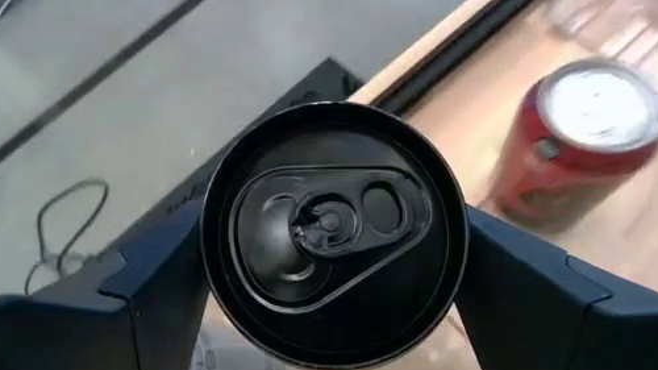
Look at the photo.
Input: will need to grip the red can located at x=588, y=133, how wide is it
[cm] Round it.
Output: 7 centimeters.
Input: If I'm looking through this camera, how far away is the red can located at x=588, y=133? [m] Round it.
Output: 0.20 meters.
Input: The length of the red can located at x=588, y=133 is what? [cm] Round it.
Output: 12 centimeters.
